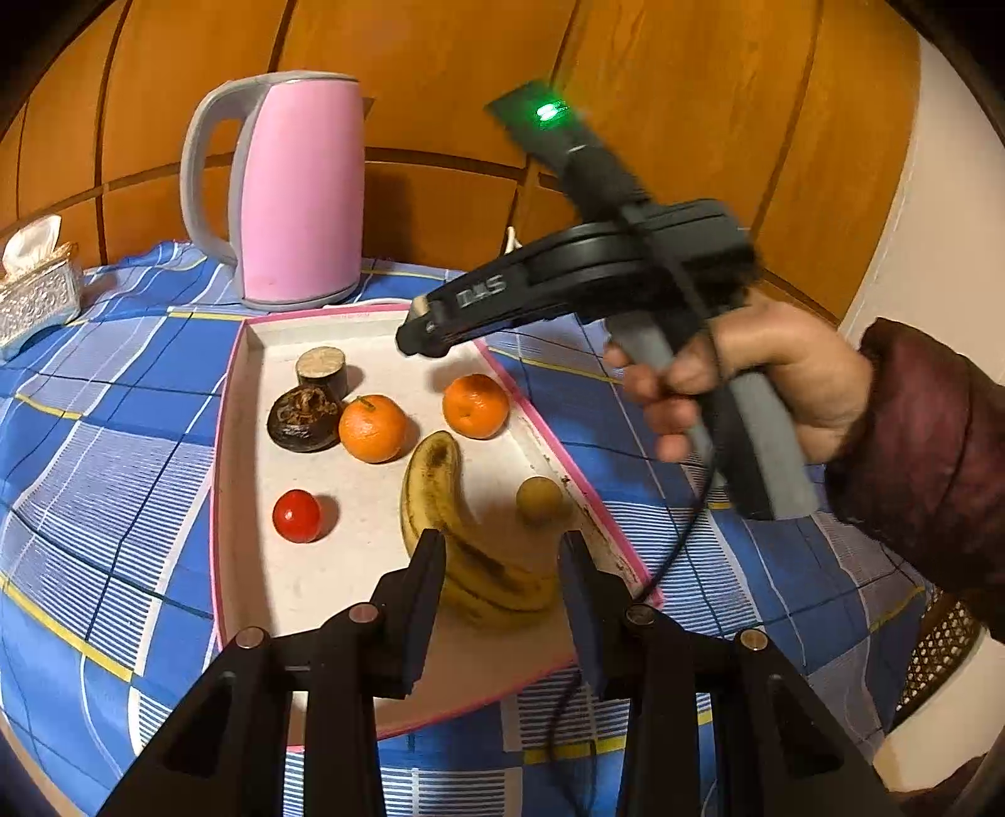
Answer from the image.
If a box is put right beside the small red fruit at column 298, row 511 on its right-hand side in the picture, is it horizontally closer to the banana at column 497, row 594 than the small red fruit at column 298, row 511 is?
yes
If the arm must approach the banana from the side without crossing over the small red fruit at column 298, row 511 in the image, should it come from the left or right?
right
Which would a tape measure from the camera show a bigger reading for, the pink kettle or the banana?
the pink kettle
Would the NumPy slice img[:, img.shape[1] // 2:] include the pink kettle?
no
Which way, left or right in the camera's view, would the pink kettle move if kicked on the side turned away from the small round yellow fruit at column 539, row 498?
right
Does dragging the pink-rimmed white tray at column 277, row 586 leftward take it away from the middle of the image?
yes
